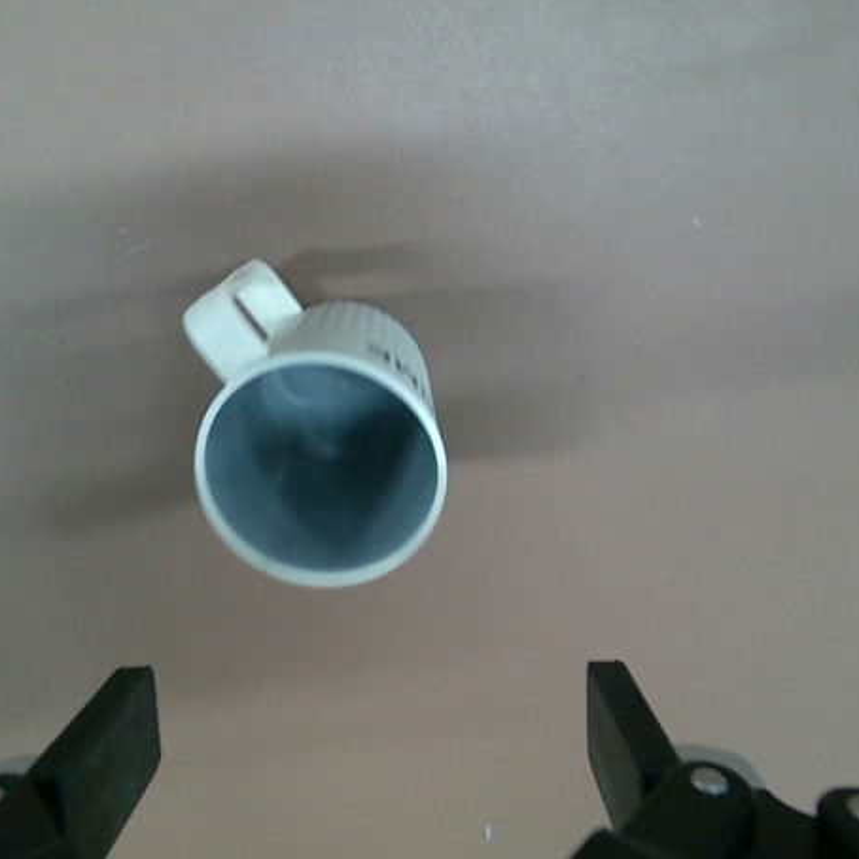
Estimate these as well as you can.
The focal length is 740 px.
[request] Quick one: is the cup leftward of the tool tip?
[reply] Yep
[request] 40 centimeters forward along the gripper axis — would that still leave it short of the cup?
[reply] Nope
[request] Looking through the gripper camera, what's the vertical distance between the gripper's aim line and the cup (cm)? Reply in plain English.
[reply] I'd say 2.5 centimeters up.
